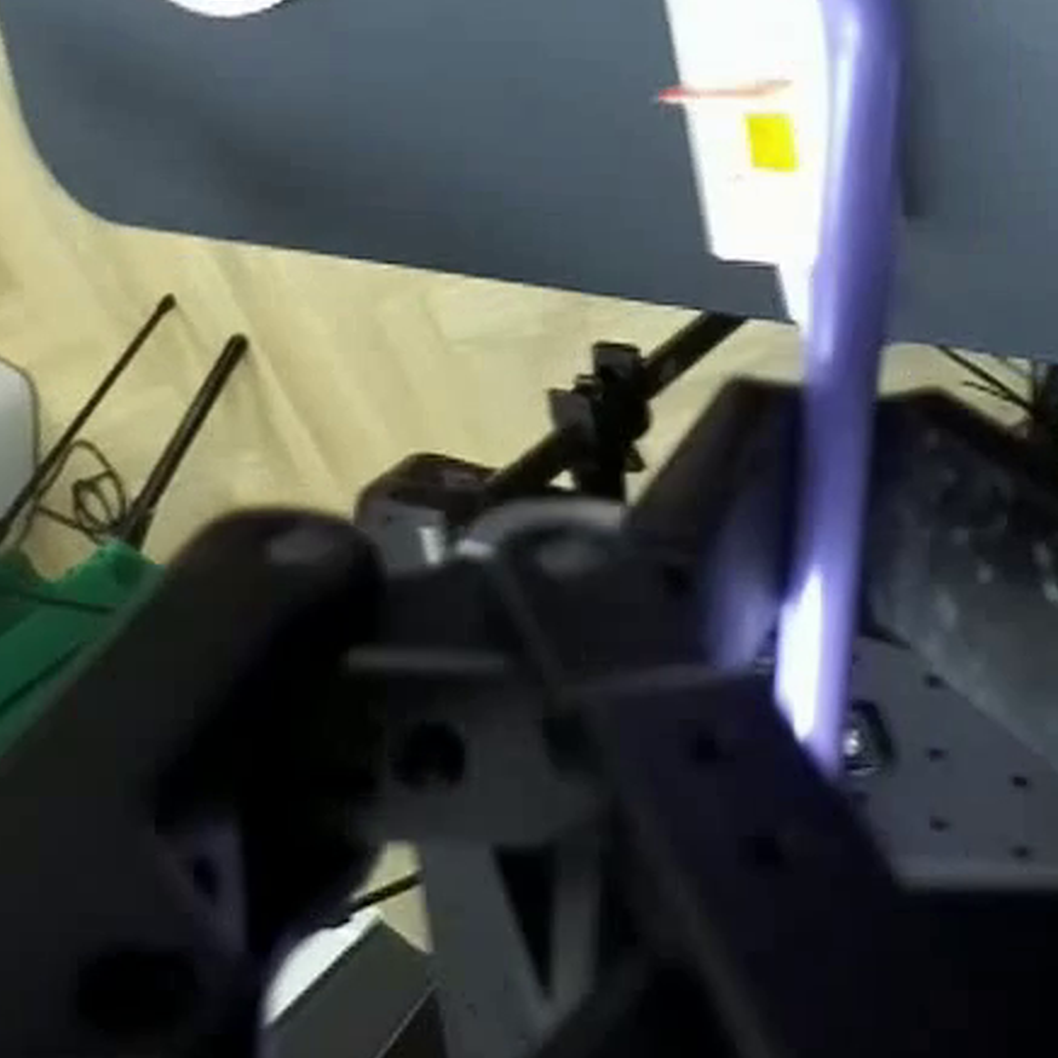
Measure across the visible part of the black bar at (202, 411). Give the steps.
True size ≈ 27.6 cm
Edges: (125, 540), (246, 339)
Size in pixels = √((246 − 125)² + (540 − 339)²) = 235 px
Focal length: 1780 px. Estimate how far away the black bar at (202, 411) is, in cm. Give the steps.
Distance from the camera = focal length × true size / size in pixels = 1780 × 27.6 / 235 = 209.1 cm
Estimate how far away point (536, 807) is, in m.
0.12
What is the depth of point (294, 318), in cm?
206.3
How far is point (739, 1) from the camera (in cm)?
54.1
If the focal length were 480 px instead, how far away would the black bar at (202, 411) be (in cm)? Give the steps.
Distance from the camera = focal length × true size / size in pixels = 480 × 27.6 / 235 = 56.4 cm
